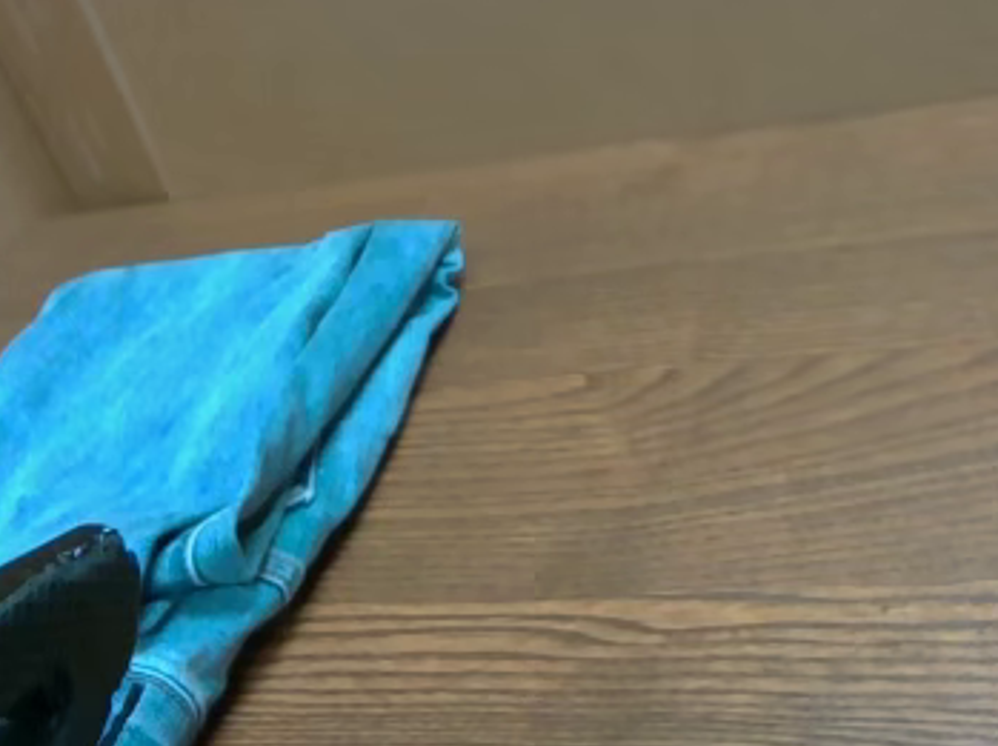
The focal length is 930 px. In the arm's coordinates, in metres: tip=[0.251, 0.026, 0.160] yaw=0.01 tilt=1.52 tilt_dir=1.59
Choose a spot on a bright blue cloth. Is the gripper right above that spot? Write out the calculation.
Bright blue cloth: pixel (184, 415)
Spot straight below the gripper: below the image
Error right in the image ≈ -0.189 m
Error up in the image ≈ 0.229 m
Image right, in the arm's axes = (cos(yaw), sin(yaw)) = (cos(0.01), sin(0.01)) = (1.000, 0.010)
Image up, in the arm's axes = (-sin(yaw), cos(yaw)) = (-0.010, 1.000)
Move = error right · image right + error up · image up = -0.189 · (1.000, 0.010) + 0.229 · (-0.010, 1.000) = (-0.191, 0.227) m
Goal = tip + move = (0.251, 0.026) + (-0.191, 0.227) = (0.060, 0.253) m
Distance to move = √((-0.191)² + 0.227²) = 0.297 m
Lined up (within 0.02 m)? 0.297 ≥ 0.02, so no
